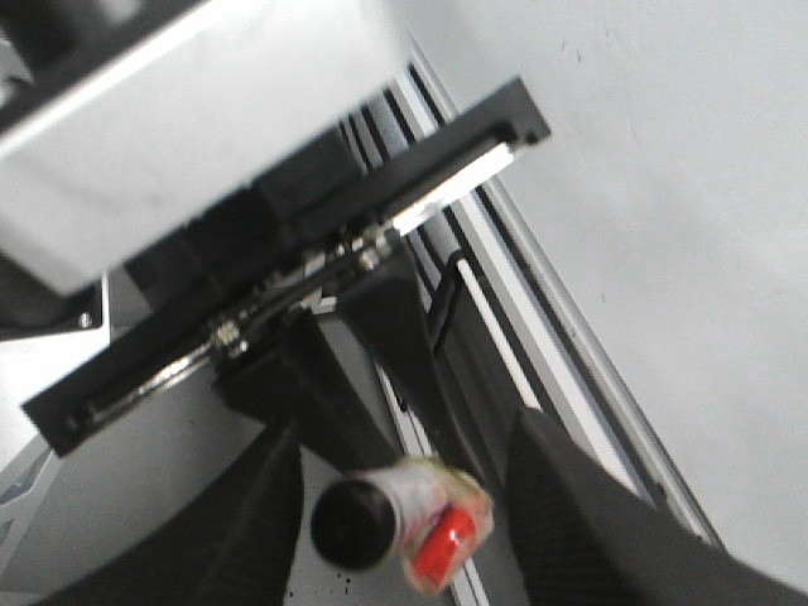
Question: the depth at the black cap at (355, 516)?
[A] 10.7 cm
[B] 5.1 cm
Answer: [A]

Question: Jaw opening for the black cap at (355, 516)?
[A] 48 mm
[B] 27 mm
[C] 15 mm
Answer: [C]

